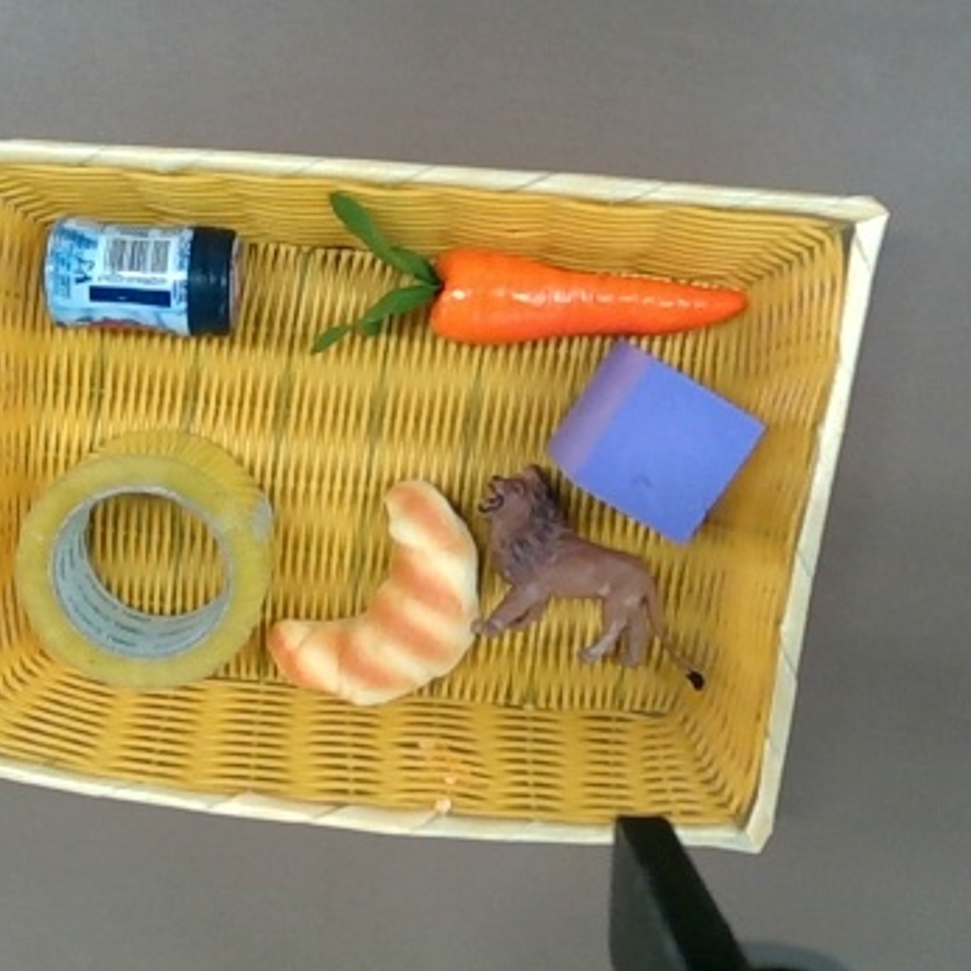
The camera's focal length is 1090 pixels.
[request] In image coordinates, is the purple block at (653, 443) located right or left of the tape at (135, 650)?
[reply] right
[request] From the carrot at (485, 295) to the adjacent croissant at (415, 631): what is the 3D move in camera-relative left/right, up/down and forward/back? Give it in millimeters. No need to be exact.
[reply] 29mm to the left, 150mm down and 33mm forward
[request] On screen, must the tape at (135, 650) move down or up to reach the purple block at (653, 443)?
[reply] up
